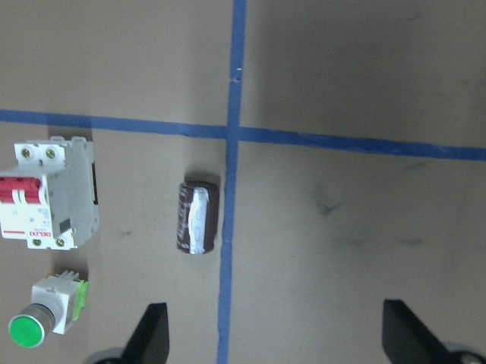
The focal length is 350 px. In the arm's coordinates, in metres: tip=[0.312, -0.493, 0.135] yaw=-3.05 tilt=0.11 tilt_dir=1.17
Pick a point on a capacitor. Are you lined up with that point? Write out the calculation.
Capacitor: at (197, 216)
Where the gripper would land: (268, 220)
Gap right in the image ≈ -0.053 m
Gap up in the image ≈ 0.012 m
Image right, in the arm's axes = (cos(yaw), sin(yaw)) = (cos(-3.05), sin(-3.05)) = (-0.996, -0.091)
Image up, in the arm's axes = (-sin(yaw), cos(yaw)) = (0.091, -0.996)
Move = gap right · image right + gap up · image up = -0.053 · (-0.996, -0.091) + 0.012 · (0.091, -0.996) = (0.054, -0.007) m
Goal = tip + move = (0.312, -0.493) + (0.054, -0.007) = (0.366, -0.500) m
Distance to move = √(0.054² + (-0.007)²) = 0.054 m
Lined up (within 0.02 m)? 0.054 ≥ 0.02, so no
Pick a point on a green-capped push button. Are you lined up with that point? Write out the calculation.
Green-capped push button: at (45, 315)
Where the gripper would land: (268, 220)
Gap right in the image ≈ -0.171 m
Gap up in the image ≈ -0.064 m
Image right, in the arm's axes = (cos(yaw), sin(yaw)) = (cos(-3.05), sin(-3.05)) = (-0.996, -0.091)
Image up, in the arm's axes = (-sin(yaw), cos(yaw)) = (0.091, -0.996)
Move = gap right · image right + gap up · image up = -0.171 · (-0.996, -0.091) + (-0.064) · (0.091, -0.996) = (0.164, 0.079) m
Goal = tip + move = (0.312, -0.493) + (0.164, 0.079) = (0.476, -0.414) m
Distance to move = √(0.164² + 0.079²) = 0.182 m
Lined up (within 0.02 m)? 0.182 ≥ 0.02, so no
